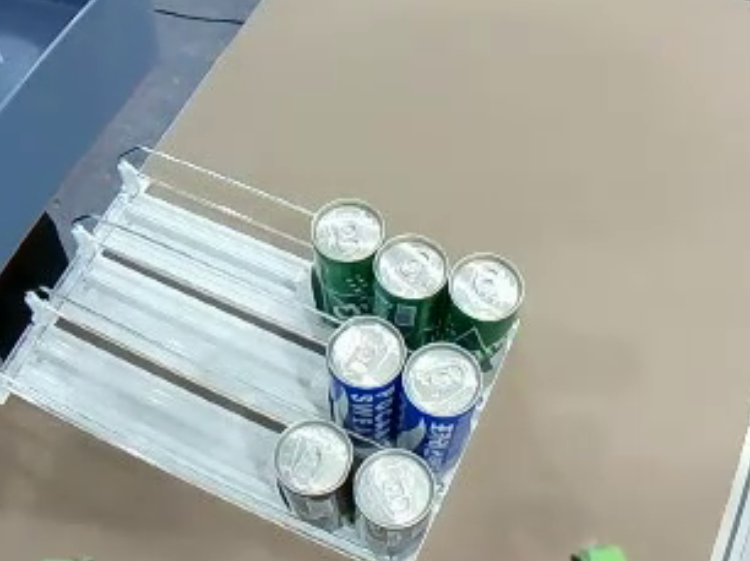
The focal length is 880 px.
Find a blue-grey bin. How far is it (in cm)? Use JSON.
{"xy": [84, 33], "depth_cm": 48.5}
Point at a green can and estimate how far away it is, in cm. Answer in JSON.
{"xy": [412, 265], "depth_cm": 59.9}
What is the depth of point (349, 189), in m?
0.799
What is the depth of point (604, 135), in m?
0.823
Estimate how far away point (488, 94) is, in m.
0.849
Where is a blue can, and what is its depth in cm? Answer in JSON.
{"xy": [439, 373], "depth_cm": 56.2}
